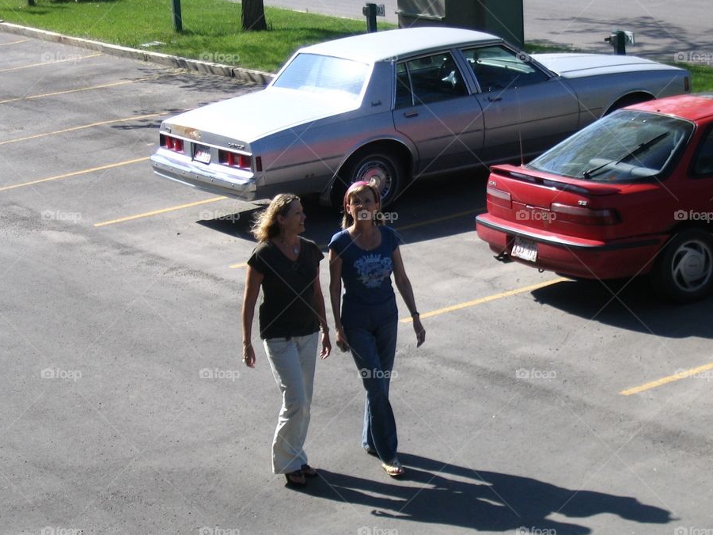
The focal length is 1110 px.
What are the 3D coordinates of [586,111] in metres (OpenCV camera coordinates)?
(2.61, -1.77, 12.57)

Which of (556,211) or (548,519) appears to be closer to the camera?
(548,519)

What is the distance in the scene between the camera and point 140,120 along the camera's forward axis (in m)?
16.8

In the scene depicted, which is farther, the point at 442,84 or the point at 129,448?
the point at 442,84

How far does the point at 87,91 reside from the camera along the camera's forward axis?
1909 cm

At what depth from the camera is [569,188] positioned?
8739 millimetres

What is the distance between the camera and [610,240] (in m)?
8.60

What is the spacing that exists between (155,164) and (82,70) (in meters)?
9.45

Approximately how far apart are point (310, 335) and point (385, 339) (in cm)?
46

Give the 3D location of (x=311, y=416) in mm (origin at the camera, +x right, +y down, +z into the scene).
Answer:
(-301, 995, 7415)

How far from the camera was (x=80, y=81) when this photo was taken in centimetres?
1995

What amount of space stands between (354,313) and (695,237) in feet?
12.0

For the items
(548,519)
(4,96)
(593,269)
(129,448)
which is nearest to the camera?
(548,519)

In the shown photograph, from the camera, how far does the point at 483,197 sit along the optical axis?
12.4 meters

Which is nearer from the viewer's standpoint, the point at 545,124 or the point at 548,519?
the point at 548,519

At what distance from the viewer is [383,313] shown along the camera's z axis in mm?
6492

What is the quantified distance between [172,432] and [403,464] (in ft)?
5.25

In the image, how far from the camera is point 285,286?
6.34 metres

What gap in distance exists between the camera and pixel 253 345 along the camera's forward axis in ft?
28.8

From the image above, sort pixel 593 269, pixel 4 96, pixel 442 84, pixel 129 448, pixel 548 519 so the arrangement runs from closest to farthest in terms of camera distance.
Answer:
pixel 548 519
pixel 129 448
pixel 593 269
pixel 442 84
pixel 4 96

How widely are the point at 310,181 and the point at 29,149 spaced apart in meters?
5.85

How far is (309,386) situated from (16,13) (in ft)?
75.0

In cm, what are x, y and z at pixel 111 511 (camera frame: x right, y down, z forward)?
(-139, 138, 630)
